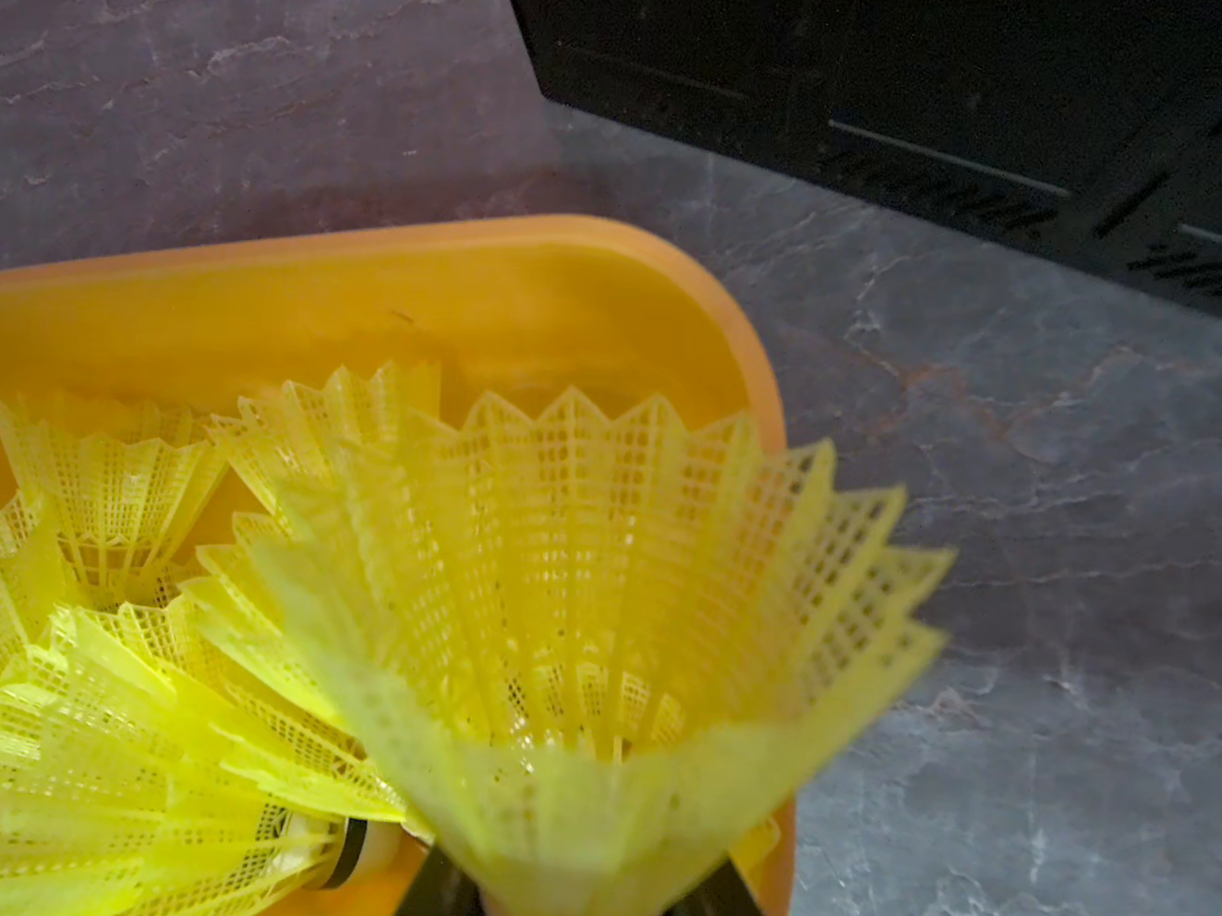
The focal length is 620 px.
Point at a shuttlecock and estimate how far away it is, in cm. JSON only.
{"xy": [123, 466], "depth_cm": 17.3}
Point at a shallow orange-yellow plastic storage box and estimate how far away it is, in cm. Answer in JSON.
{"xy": [541, 305], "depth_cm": 15.6}
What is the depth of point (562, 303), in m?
0.15
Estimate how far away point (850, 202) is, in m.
0.19
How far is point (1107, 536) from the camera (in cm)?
16.2
